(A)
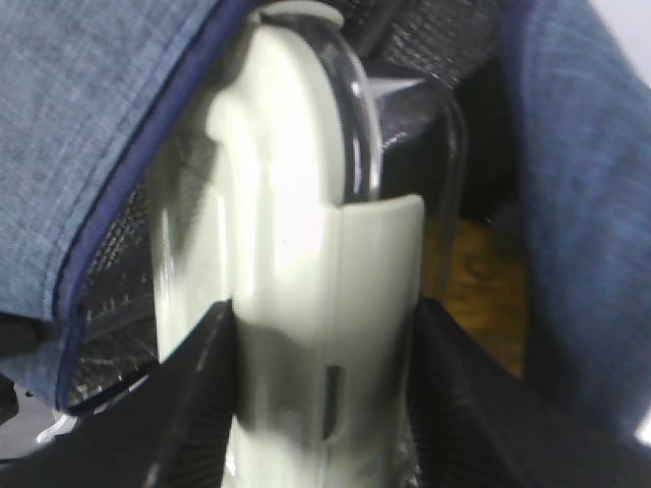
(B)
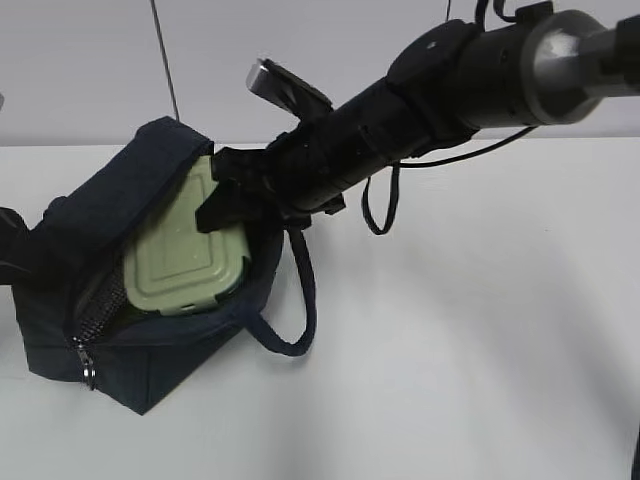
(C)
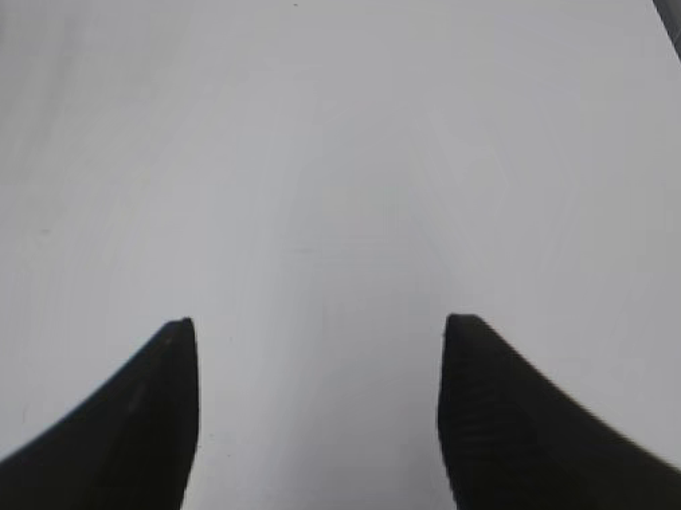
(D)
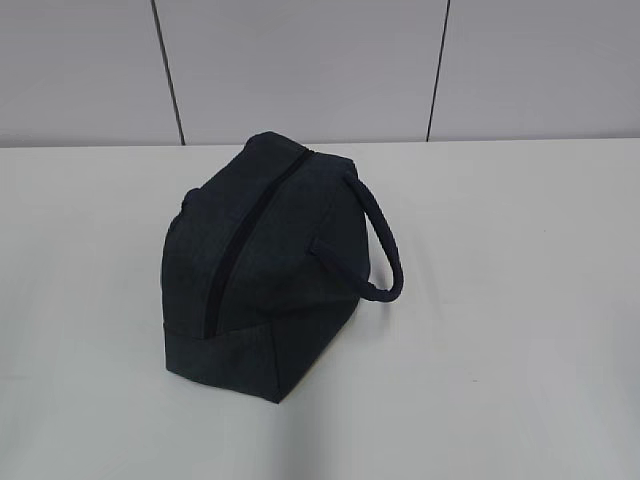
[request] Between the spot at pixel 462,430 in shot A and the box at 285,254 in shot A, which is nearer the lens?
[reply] the spot at pixel 462,430 in shot A
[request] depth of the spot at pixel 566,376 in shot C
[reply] 14.1 inches
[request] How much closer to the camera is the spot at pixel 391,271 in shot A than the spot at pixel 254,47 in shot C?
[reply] 15.2 inches
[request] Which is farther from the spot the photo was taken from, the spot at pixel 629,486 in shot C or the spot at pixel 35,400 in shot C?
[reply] the spot at pixel 35,400 in shot C
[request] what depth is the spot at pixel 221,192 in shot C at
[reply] 16.3 inches
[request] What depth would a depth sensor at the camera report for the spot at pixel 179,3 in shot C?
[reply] 20.0 inches
